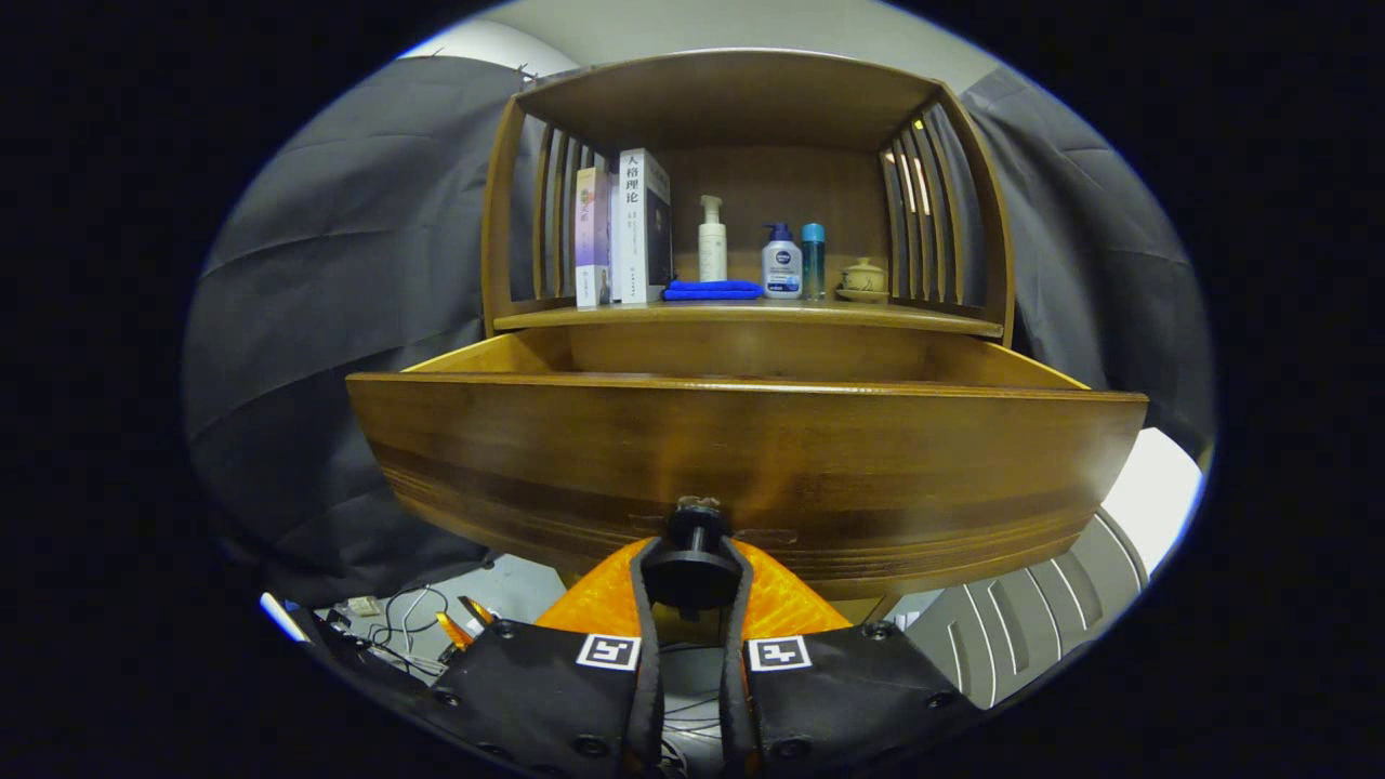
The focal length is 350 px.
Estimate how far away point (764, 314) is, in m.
0.30
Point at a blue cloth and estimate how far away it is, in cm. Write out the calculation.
Pixel: (685, 290)
Endpoints: (664, 290), (763, 290)
Apparent size = 763 − 664 = 99 px
True size ≈ 13.6 cm
Depth = focal length × true size / apparent size = 350 × 13.6 / 99 = 48.1 cm
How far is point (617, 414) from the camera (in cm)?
13.7
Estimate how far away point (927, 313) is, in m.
0.32
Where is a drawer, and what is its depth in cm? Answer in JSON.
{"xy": [906, 458], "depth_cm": 13.2}
